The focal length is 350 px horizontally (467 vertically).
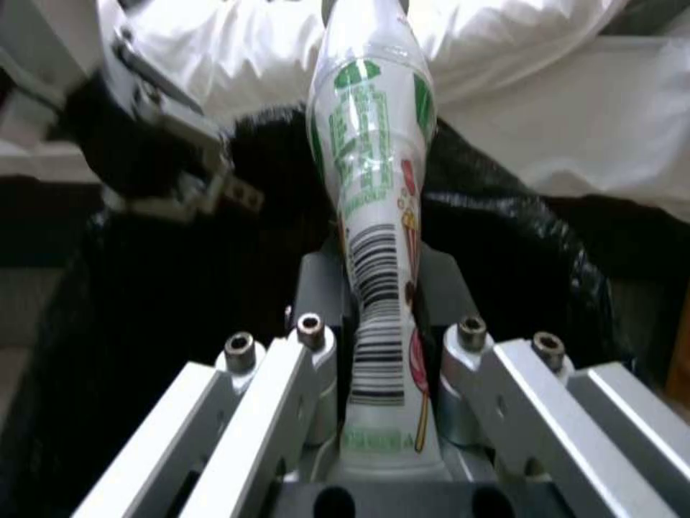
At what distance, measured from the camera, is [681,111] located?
57.9 centimetres

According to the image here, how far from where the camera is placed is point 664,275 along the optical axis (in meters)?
0.68

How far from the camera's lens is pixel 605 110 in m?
0.59

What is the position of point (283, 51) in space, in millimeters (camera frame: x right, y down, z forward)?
(-89, -227, 505)

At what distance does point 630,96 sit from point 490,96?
0.845 feet

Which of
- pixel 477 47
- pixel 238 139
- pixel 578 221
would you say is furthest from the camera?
pixel 578 221

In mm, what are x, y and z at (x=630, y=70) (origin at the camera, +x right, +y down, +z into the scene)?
(488, -241, 584)

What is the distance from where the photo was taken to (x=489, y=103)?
564 millimetres

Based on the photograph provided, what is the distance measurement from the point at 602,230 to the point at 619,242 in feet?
0.14

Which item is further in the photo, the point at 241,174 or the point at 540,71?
the point at 540,71

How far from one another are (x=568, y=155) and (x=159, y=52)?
2.199 feet

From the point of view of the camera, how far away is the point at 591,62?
0.58 metres

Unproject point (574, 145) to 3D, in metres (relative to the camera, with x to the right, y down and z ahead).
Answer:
(0.398, -0.148, 0.595)

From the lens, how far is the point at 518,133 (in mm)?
588

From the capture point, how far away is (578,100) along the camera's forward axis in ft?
1.92

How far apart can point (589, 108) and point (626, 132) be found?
7.4cm

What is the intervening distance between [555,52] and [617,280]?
1.210 ft

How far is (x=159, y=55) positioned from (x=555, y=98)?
2.067 feet

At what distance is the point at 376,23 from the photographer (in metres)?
0.12

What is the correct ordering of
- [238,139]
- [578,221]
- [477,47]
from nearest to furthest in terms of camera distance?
[238,139], [477,47], [578,221]

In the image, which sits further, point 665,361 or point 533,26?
point 665,361

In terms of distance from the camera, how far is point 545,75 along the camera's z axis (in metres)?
0.57

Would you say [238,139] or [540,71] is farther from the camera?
[540,71]
